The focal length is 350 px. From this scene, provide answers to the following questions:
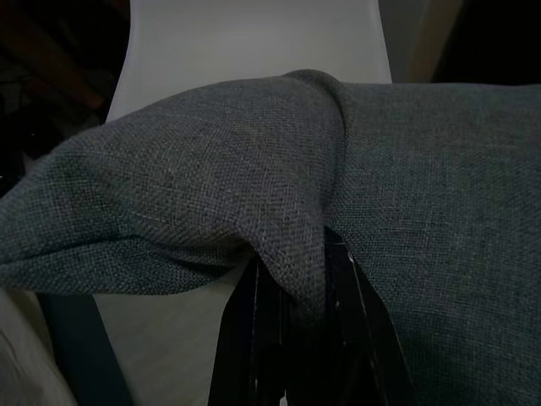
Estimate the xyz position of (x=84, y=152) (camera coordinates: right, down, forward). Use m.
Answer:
(-0.046, -0.012, 0.083)

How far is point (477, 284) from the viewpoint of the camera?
9.2 centimetres

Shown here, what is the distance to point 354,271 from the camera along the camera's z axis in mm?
77

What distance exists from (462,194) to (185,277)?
8.7 centimetres

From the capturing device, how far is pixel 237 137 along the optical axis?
3.43 inches

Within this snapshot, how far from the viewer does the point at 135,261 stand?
88mm

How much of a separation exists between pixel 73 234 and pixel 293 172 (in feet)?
0.181

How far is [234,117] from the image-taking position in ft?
0.312

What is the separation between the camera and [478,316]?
0.291 feet

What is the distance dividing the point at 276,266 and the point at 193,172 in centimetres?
2.8

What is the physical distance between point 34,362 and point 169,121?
1.907 feet

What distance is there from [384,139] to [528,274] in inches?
2.39

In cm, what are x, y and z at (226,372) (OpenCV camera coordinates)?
(-0.9, 3.1, 6.2)

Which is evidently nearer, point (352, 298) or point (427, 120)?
point (352, 298)

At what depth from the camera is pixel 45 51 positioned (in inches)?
34.80

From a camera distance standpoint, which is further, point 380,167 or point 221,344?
point 380,167

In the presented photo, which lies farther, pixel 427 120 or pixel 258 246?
pixel 427 120

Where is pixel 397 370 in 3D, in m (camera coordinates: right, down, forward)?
(0.022, 0.031, 0.062)

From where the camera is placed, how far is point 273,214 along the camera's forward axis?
2.89 inches

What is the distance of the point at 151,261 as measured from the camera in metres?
0.089

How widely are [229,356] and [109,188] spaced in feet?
0.157
